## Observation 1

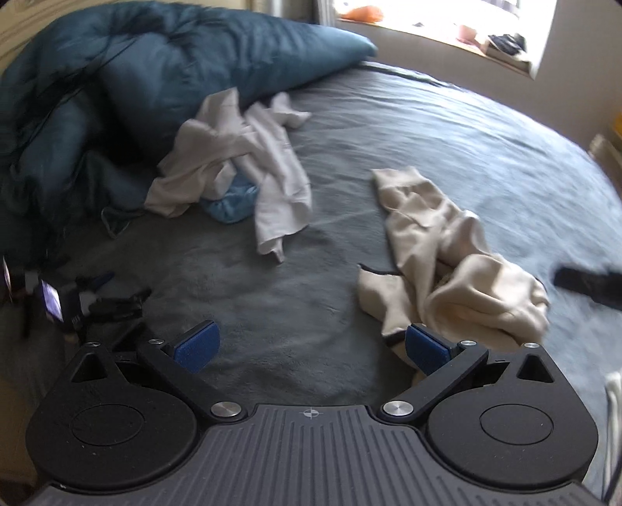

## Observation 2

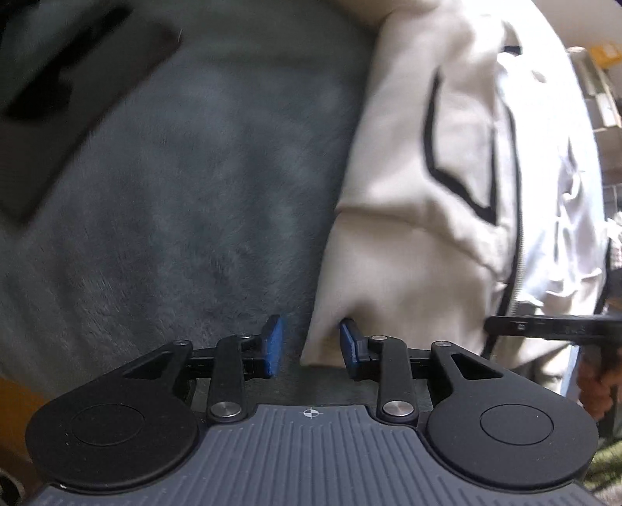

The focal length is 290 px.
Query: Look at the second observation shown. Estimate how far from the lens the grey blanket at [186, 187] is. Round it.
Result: about 5 inches
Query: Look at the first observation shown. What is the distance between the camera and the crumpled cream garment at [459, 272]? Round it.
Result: about 11 inches
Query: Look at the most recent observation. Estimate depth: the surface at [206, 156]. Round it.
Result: about 5 inches
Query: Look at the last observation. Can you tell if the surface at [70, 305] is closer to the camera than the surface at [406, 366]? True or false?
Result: false
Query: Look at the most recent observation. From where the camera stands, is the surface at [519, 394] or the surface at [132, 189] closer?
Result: the surface at [519, 394]
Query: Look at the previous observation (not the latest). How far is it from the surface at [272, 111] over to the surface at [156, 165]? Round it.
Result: about 13 inches
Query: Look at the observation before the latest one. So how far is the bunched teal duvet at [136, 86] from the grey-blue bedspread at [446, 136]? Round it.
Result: about 33 inches
